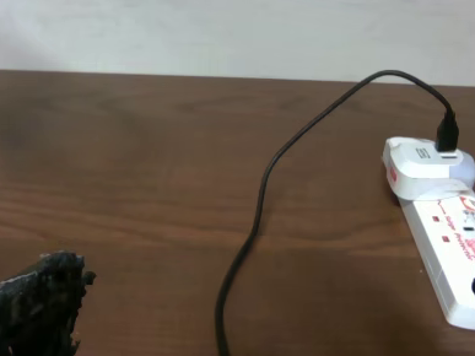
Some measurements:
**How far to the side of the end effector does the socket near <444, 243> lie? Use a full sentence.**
Laterally, the socket near <444, 243> lies away from the gripper tips by 12.9 cm to the right.

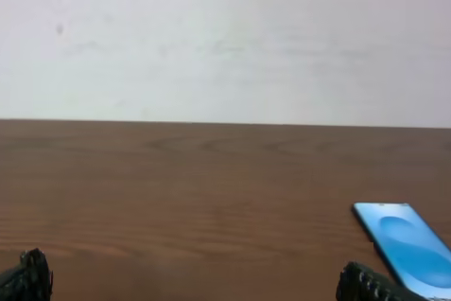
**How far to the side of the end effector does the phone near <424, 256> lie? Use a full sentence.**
Laterally, the phone near <424, 256> lies away from the gripper tips by 24.0 cm to the right.

